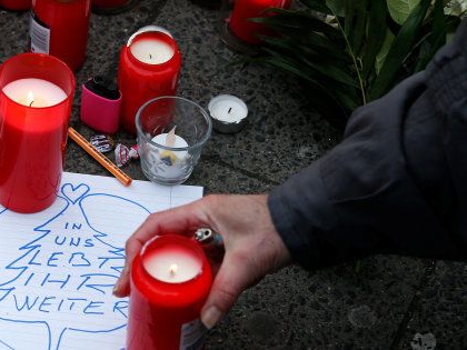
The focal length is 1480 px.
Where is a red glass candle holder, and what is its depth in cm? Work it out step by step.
Pixel: (30, 132)
Endpoints: (22, 211), (38, 53)
Apparent size = √((38 - 22)² + (211 - 53)²) = 159 px
Physical size ≈ 13.5 cm
Distance = focal length · physical size / apparent size = 1480 · 13.5 / 159 = 125.7 cm
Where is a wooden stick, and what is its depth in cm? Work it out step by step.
Pixel: (99, 157)
Endpoints: (68, 129), (130, 183)
Apparent size = √((130 - 68)² + (183 - 129)²) = 82 px
Physical size ≈ 7.5 cm
Distance = focal length · physical size / apparent size = 1480 · 7.5 / 82 = 135.4 cm
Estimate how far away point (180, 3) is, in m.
1.520
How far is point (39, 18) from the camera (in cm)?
137.0
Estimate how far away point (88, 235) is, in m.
1.290
